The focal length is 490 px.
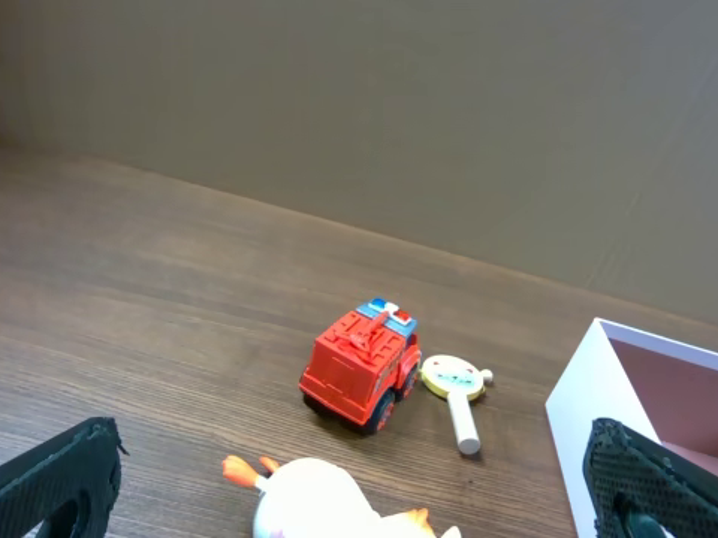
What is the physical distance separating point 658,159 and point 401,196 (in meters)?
0.293

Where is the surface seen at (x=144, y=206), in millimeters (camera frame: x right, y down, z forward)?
(-241, -70, 543)

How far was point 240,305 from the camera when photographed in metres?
0.425

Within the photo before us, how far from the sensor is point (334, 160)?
1.948ft

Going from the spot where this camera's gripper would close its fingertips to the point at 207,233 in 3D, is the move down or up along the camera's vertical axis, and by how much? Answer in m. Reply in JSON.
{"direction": "up", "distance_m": 0.072}

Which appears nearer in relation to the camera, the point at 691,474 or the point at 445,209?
the point at 691,474

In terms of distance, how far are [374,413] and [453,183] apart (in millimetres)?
348

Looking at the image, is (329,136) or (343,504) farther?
(329,136)

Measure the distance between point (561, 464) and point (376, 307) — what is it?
174mm

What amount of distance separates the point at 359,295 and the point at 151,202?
27.0cm

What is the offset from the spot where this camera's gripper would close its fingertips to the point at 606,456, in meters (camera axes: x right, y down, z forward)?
(0.047, 0.000, -0.007)

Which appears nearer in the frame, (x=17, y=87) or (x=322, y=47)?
(x=322, y=47)

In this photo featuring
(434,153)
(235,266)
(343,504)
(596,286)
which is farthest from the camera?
(596,286)

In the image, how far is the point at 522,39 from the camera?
50.6 cm

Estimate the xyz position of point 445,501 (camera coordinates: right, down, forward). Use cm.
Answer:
(5.3, 14.3, 29.8)

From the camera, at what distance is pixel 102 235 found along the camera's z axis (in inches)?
18.58

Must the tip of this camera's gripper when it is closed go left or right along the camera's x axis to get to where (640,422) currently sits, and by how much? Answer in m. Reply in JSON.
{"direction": "right", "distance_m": 0.160}

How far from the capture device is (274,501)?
0.229 metres

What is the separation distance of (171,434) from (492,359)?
28.1 centimetres

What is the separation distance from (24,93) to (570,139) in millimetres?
667

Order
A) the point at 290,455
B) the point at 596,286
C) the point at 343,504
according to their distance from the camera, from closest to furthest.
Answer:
the point at 343,504 < the point at 290,455 < the point at 596,286

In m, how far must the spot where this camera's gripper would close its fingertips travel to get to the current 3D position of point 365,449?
0.240

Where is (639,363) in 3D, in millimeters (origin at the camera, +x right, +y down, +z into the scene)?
(211, 72, 365)

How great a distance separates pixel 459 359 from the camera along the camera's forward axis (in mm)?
414

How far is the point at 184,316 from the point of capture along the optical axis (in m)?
0.394

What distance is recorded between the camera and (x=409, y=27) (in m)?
0.515

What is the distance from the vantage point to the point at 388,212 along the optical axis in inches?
24.25
